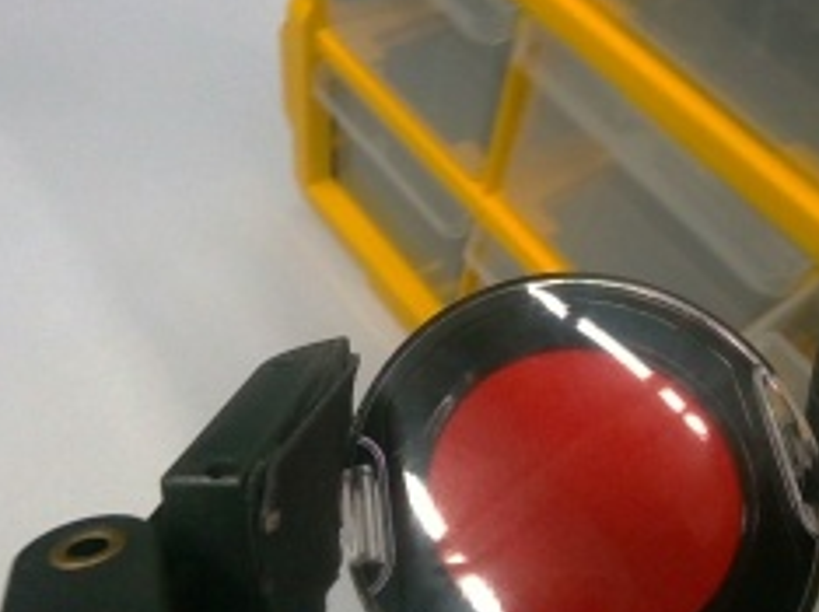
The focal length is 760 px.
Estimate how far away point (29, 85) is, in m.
0.454
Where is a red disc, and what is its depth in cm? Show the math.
Location: (579, 508)
Edge pixels: (476, 608), (688, 395)
Size in the image = √((688 − 476)² + (608 − 395)²) = 301 px
Physical size ≈ 3.2 cm
Depth = focal length × physical size / size in the image = 760 × 3.2 / 301 = 8.1 cm
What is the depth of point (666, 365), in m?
0.086
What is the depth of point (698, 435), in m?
0.081
